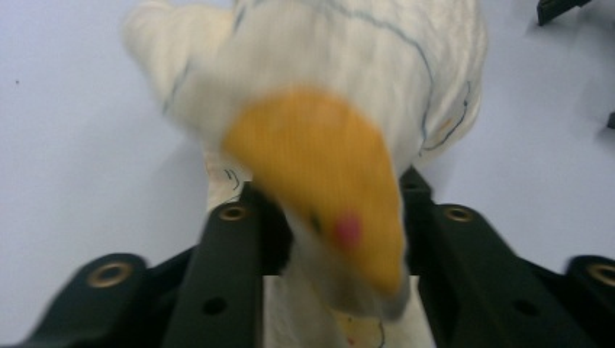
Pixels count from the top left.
Point [183, 216] lies at roughly 0.152 meters from the camera.
The nearer to the camera, of point [483, 200] and point [38, 289], is point [38, 289].
The image puts point [448, 315] at a depth of 0.063 meters.
From the lens, point [514, 64] is about 0.205 meters away.
In this image, the depth of point [454, 152] is roughly 0.175 meters.
Point [38, 289] and point [454, 152] sit about 0.211 meters from each other.
In this image, the depth of point [534, 154] is roughly 0.176 meters.
Measured point to point, point [514, 64] and point [483, 200] are 0.105 meters apart.
